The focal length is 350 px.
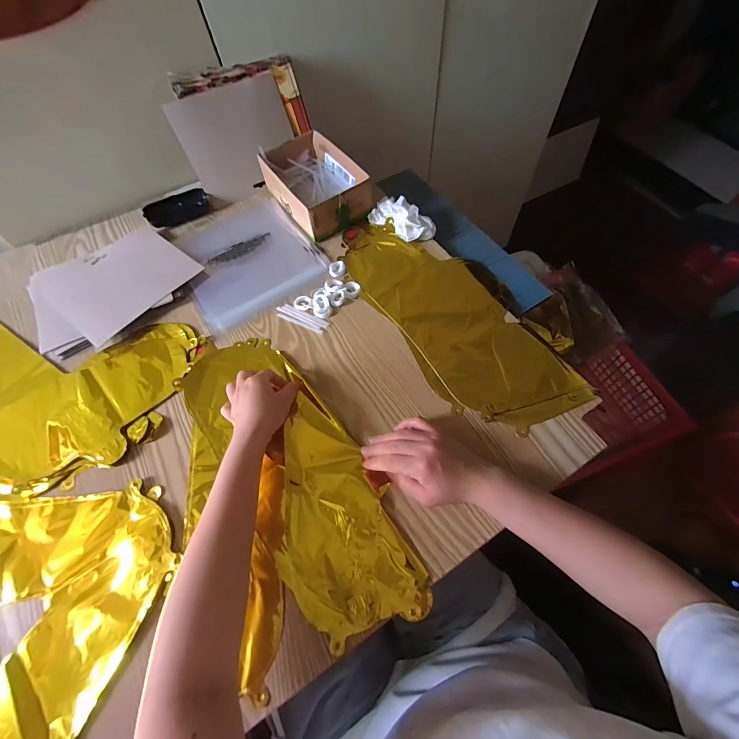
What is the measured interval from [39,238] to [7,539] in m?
0.521

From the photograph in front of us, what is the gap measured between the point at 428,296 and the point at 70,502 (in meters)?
0.538

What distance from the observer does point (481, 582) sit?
49.4 cm

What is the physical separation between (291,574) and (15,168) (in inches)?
29.60

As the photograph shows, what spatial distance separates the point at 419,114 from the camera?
855 millimetres

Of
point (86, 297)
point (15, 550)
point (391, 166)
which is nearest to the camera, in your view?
point (15, 550)

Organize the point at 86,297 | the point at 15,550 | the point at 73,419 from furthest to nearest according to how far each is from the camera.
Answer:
the point at 86,297
the point at 73,419
the point at 15,550

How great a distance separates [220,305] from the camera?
0.565 m

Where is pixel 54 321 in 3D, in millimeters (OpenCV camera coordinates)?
(-478, -74, 548)

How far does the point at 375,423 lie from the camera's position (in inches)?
18.09

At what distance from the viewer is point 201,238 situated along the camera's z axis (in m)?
0.633

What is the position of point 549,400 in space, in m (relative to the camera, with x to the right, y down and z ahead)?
(0.236, 0.039, 0.455)

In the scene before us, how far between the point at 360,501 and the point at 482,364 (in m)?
0.243

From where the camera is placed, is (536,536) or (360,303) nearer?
(536,536)

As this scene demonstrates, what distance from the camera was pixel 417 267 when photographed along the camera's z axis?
576 millimetres

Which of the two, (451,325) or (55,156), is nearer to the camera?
(451,325)

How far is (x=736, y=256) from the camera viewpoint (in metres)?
1.418

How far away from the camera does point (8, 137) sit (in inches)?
21.63

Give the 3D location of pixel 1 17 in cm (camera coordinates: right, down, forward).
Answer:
(-46.4, -44.7, 44.7)

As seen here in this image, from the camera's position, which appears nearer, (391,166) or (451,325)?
(451,325)

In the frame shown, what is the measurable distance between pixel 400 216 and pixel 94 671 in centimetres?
68.8

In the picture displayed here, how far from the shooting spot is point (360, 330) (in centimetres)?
52.8

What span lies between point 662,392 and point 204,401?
0.903 m
